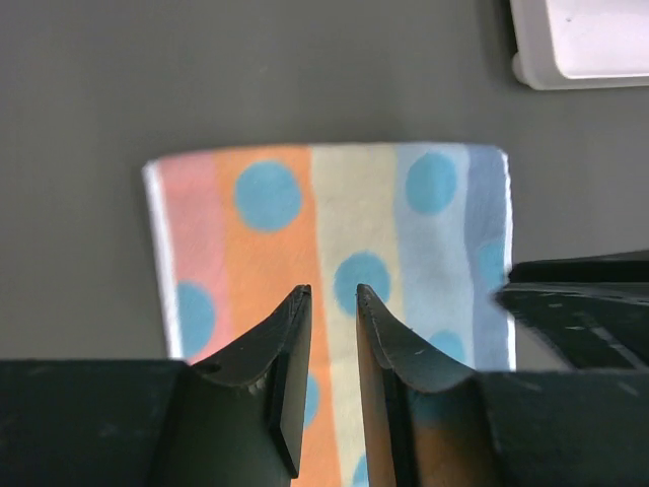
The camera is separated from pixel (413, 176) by 30 cm.
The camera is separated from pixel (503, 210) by 32 cm.
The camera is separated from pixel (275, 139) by 26 cm.
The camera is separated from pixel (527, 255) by 34 cm.
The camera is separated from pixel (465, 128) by 32 cm.
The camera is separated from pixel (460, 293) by 31 cm.
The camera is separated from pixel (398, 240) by 29 cm.
